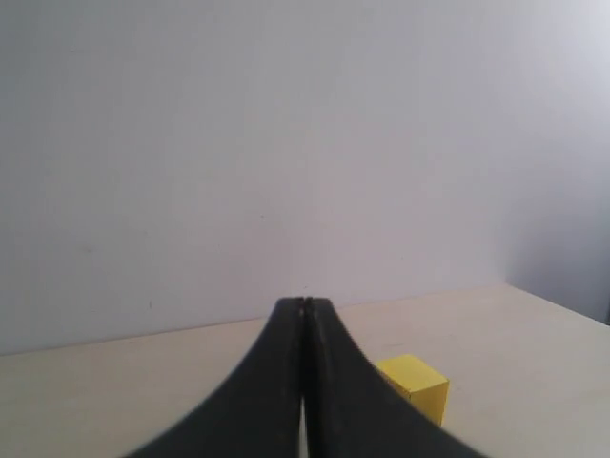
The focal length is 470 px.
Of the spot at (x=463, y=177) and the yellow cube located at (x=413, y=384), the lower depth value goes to the yellow cube located at (x=413, y=384).
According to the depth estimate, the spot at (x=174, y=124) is 61 cm from the camera.
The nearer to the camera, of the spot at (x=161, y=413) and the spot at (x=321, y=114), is the spot at (x=161, y=413).
